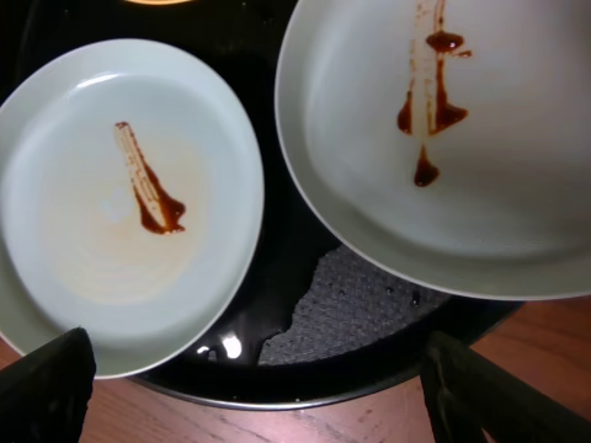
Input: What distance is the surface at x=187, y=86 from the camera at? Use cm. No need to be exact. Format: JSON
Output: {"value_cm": 22}
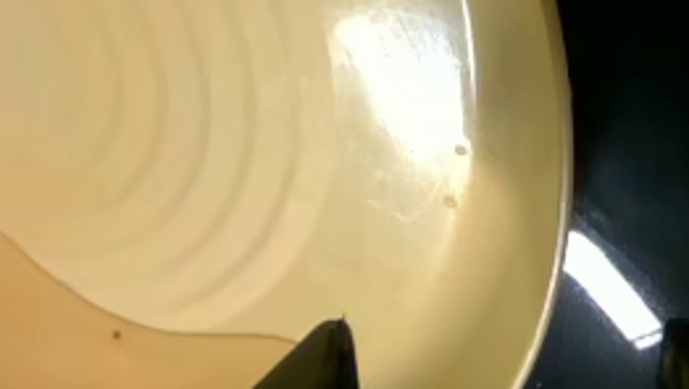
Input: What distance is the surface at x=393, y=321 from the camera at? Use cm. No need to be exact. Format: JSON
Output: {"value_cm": 13}
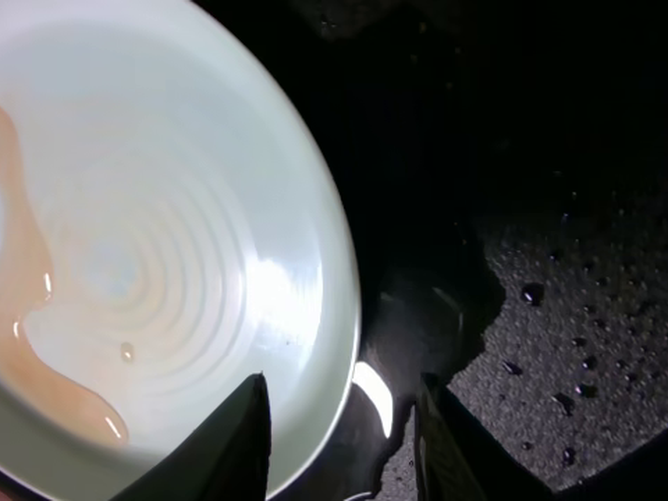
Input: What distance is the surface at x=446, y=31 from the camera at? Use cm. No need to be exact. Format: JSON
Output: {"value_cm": 12}
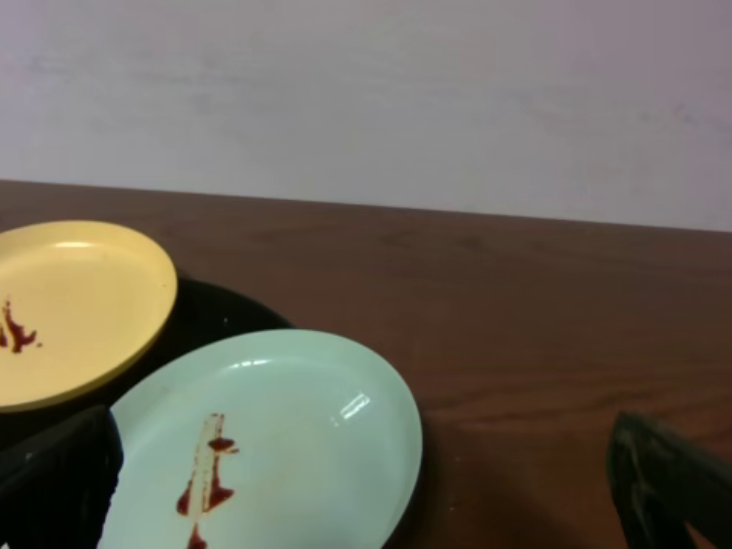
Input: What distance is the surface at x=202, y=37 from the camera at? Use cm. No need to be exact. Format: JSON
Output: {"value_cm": 52}
